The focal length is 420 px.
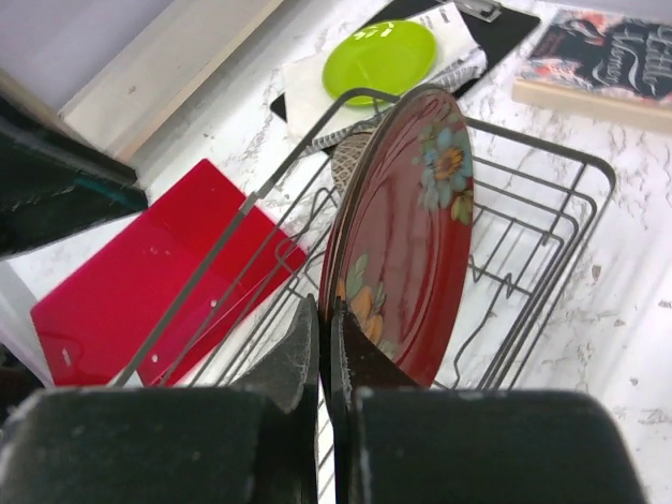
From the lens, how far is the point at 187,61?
604mm

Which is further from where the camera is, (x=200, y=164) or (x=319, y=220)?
(x=200, y=164)

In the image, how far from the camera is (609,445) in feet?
0.106

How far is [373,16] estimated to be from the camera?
2.033 feet

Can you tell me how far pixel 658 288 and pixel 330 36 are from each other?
0.532 metres

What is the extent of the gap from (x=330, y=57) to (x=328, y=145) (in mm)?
141

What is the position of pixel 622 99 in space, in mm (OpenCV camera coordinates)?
(279, -149, 405)

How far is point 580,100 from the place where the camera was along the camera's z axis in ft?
1.412

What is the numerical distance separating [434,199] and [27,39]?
0.679m

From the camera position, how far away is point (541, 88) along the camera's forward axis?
17.57 inches

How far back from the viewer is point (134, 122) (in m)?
0.576

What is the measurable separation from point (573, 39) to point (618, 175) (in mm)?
173

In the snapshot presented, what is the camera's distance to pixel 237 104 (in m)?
0.625

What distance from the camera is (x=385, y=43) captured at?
0.559m

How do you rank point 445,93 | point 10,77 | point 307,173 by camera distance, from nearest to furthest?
point 445,93, point 307,173, point 10,77

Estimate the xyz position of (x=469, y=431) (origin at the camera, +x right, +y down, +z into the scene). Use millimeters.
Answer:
(11, 14, 33)

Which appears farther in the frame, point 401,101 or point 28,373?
point 28,373

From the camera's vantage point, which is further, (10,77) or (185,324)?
(10,77)

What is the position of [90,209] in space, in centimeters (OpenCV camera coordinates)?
(-13.7, -2.4, 23.1)

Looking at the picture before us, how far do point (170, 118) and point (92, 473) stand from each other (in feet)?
2.334

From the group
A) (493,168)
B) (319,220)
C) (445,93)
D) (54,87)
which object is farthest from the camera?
(54,87)

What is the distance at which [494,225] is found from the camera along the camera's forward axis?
16.62 inches

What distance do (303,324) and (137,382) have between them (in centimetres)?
40.7
